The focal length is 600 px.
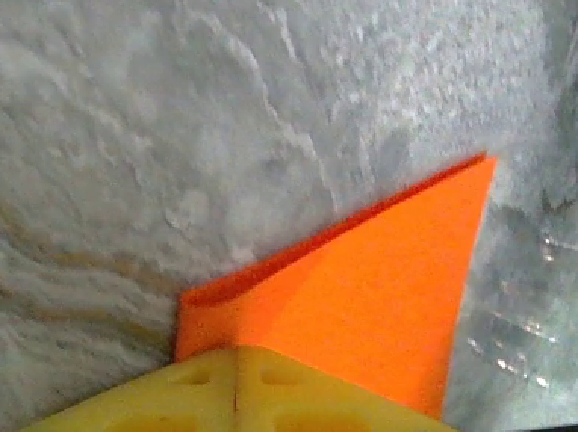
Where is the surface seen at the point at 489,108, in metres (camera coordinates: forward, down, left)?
(0.144, -0.026, -0.047)

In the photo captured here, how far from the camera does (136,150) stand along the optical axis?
0.069 metres

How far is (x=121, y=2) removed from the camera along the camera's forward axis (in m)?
0.060

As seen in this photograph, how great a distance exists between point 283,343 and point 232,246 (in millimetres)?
25

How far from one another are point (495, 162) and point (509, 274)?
0.053 m

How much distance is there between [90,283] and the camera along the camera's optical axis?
0.070 m

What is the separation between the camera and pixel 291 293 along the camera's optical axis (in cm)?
10.1

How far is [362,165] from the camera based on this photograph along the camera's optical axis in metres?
0.108

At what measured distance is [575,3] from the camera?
16.8cm

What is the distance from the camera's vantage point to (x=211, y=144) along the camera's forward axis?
0.255 ft

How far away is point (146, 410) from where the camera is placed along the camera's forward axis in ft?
0.236

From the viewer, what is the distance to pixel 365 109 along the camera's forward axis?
0.339 feet

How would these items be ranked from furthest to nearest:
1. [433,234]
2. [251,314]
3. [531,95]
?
1. [531,95]
2. [433,234]
3. [251,314]

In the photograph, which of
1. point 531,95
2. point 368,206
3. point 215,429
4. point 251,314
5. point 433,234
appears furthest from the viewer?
point 531,95

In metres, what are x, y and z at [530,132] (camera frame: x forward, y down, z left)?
(0.171, -0.024, -0.066)

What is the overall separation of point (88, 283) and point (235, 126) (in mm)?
28

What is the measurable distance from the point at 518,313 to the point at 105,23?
0.192 meters

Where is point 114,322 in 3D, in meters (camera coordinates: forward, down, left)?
(0.075, 0.014, 0.022)

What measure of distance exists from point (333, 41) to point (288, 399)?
0.171 ft

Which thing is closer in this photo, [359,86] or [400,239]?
[359,86]

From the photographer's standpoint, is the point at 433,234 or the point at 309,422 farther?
the point at 433,234

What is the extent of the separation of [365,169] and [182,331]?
4.6 cm

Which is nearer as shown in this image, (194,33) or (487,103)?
(194,33)
